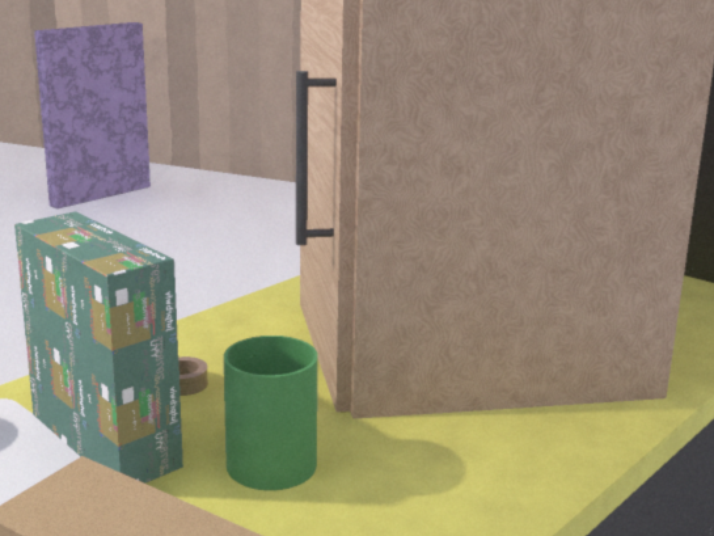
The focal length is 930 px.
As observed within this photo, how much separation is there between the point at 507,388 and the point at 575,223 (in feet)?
0.567

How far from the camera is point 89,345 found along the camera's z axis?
0.746 meters

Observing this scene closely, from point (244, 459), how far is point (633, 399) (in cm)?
40.4

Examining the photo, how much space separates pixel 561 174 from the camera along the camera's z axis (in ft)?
2.764

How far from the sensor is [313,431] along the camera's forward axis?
78.6cm

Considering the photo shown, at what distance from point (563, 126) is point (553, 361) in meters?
0.229

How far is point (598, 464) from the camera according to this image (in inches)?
32.73

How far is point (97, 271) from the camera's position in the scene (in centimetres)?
70.6

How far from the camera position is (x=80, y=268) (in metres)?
0.727

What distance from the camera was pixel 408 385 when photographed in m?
0.889

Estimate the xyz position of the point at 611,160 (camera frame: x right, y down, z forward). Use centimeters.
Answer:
(22.8, -9.7, 84.7)

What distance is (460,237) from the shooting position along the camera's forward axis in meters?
0.846

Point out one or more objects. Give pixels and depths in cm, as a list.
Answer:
- mug (270, 412): 75.0 cm
- box (102, 344): 72.7 cm

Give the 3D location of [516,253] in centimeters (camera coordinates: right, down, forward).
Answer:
(14.6, -1.3, 86.2)
